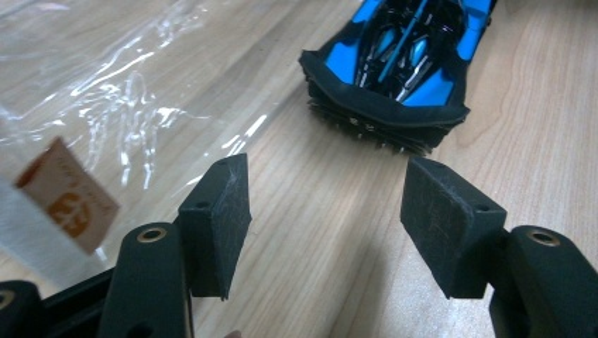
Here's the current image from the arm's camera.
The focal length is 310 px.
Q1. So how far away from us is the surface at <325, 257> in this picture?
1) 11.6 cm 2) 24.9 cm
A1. 1

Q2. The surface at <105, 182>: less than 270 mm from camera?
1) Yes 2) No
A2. 1

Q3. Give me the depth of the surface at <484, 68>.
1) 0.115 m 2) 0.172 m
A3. 2

